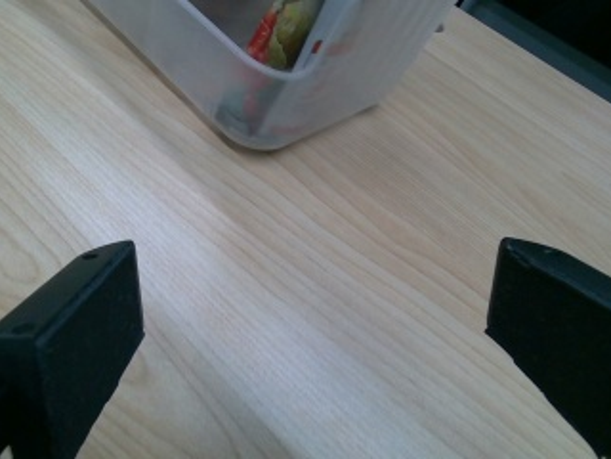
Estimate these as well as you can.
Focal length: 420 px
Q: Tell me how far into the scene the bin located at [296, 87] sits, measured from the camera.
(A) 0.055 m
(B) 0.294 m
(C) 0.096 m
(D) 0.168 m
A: D
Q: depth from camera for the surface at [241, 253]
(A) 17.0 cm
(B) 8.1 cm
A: A
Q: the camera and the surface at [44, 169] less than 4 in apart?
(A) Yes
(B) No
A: B
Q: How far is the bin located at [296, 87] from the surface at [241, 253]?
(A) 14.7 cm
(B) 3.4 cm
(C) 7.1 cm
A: C
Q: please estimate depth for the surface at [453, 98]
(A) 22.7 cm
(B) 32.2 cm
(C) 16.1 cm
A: B
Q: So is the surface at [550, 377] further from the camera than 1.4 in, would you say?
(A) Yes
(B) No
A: A
